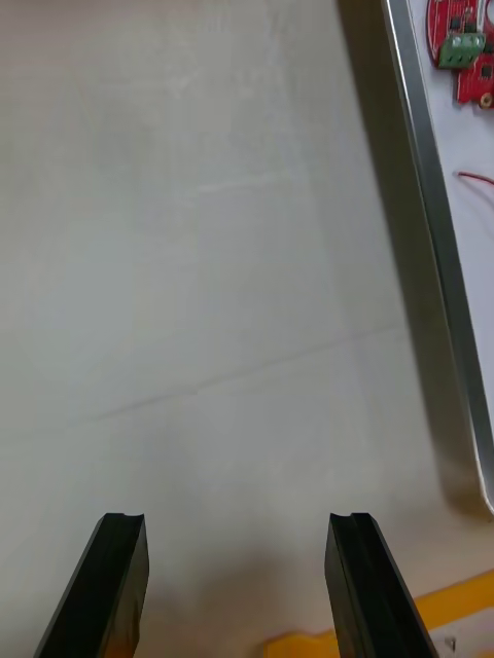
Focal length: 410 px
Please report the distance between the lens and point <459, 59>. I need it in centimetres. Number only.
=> 19.9
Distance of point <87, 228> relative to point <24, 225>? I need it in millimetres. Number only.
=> 30
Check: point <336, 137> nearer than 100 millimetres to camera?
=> No
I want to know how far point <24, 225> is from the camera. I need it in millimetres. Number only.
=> 193
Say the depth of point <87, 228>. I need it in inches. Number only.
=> 7.7
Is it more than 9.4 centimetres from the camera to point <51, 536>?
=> Yes
